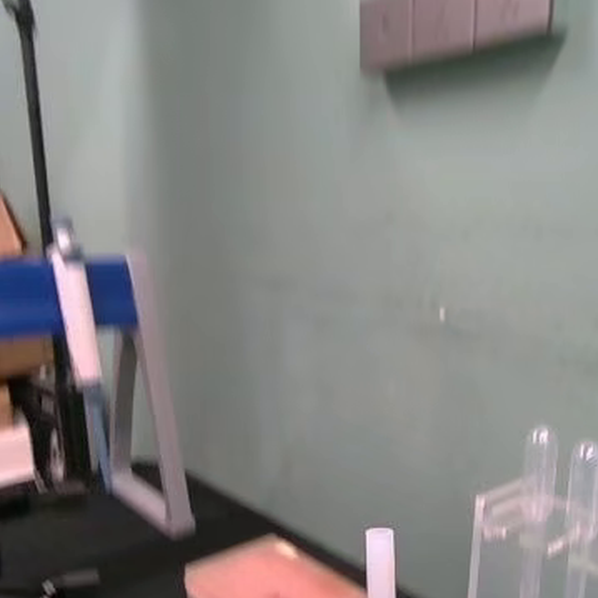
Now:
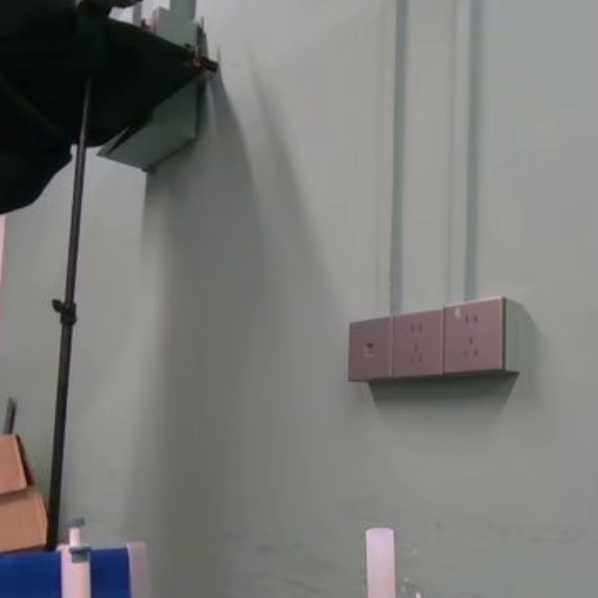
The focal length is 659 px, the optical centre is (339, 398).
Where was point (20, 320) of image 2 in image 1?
out of view
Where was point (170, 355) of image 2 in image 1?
[153, 80]
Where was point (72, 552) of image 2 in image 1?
[63, 256]
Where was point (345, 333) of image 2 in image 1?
[355, 11]
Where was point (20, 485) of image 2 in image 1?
[15, 247]
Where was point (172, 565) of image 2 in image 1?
[182, 314]
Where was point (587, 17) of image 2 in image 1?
out of view
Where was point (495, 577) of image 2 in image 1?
[528, 281]
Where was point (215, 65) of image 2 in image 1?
out of view
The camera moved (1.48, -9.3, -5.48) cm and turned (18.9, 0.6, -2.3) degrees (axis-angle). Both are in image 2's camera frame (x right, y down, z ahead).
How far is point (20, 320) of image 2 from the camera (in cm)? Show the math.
In image 1: out of view, so can't triangulate
Depth ≈ 226.6 cm
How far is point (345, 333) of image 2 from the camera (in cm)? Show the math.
In image 1: (355, 11)
Lens distortion: small
Without the rotation = (355, 11) rotated by (-18.9, -0.6, 2.3) degrees = (356, 264)
Parallax in y = 264 - 333 = -69 px
Pixels from centre = 264 - 398 = -134 px
Depth = (focal length · move down - pixels from centre · move ahead) / parallax = (659 · (-9.3) - (-134) · (-5.48)) / (-69) = (-6128.7 - 734.32) / (-69) = -6863.02 / (-69) = 99.5 cm
